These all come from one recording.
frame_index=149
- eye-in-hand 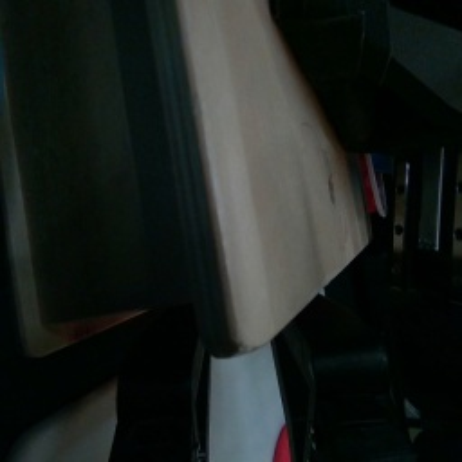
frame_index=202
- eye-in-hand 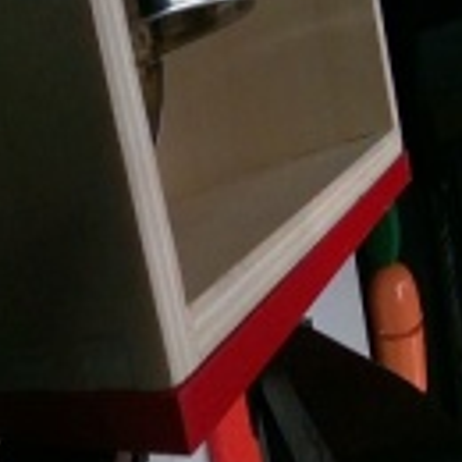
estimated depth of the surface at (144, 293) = 68 mm
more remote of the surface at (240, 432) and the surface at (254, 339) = the surface at (240, 432)
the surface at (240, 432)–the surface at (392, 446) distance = 153 mm
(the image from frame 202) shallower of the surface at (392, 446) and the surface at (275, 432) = the surface at (392, 446)
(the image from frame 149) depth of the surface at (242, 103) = 65 mm
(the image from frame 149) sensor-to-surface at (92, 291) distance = 89 mm
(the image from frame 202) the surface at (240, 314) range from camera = 85 mm
